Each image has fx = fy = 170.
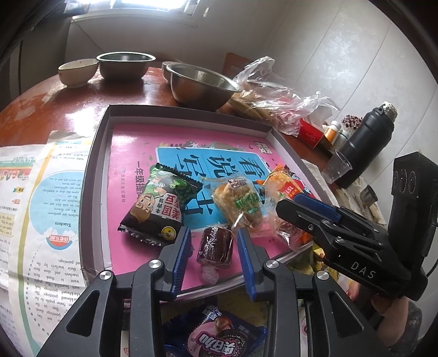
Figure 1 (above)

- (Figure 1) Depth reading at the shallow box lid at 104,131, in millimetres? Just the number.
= 161
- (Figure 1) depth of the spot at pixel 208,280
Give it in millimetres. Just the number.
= 114
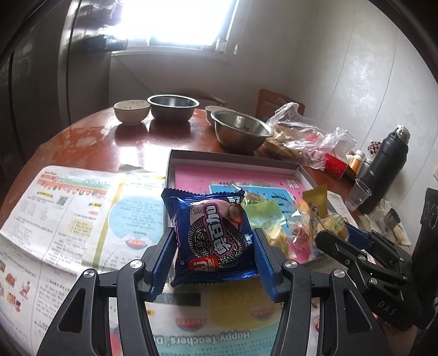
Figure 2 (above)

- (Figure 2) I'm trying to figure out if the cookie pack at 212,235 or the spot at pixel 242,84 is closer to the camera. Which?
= cookie pack at 212,235
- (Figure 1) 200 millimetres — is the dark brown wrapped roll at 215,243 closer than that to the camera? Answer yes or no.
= yes
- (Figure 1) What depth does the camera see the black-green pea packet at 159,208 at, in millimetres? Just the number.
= 125
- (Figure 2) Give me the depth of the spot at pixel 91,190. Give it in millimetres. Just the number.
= 226
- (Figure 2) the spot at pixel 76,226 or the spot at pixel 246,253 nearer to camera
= spot at pixel 246,253
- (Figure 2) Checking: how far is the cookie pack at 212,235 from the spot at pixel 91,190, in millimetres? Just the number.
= 237
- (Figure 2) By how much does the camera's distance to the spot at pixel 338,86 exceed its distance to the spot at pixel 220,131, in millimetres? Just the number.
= 374
